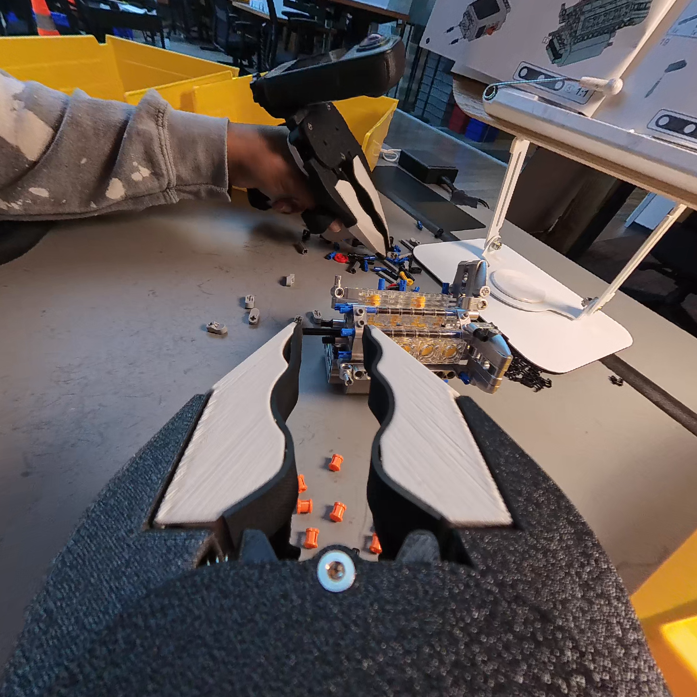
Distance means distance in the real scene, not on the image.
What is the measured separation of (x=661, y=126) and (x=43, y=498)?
1.429 ft

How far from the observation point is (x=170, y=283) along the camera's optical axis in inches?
11.49

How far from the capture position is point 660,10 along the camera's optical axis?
231mm

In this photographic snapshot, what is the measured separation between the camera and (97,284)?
0.892ft

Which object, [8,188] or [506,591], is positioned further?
[8,188]

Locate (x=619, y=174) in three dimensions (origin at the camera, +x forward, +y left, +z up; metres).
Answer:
(0.259, -0.202, 0.129)

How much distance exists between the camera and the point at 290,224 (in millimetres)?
414

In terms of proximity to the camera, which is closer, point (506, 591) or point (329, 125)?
point (506, 591)

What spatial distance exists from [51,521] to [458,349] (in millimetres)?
240

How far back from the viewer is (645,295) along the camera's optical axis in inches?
69.41

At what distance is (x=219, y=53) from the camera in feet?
16.052

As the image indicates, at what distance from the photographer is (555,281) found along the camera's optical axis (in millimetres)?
428

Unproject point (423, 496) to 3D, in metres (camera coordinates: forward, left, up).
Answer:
(0.067, -0.015, -0.031)

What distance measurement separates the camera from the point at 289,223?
1.363 feet

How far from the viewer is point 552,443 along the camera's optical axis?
24.6 cm

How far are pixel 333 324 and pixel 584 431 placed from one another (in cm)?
21.6

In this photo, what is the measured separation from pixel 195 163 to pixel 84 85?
357 mm

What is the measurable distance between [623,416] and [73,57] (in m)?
0.789

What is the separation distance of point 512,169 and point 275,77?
24.6cm

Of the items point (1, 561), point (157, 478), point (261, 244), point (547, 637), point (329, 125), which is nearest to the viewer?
point (547, 637)

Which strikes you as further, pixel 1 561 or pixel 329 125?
pixel 329 125

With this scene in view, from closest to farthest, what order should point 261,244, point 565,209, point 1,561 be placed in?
point 1,561 → point 261,244 → point 565,209

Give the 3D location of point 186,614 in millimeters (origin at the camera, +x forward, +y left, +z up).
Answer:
(44, 23, -39)
